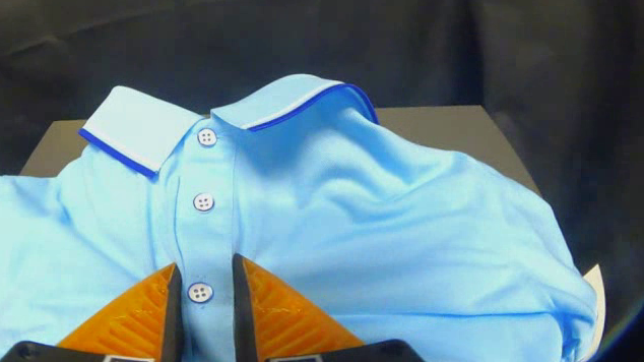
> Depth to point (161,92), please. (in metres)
0.669
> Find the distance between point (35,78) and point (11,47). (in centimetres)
10.9
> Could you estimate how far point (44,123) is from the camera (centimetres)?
58.8
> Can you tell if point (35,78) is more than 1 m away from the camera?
no
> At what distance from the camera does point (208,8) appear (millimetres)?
559
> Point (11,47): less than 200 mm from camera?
no
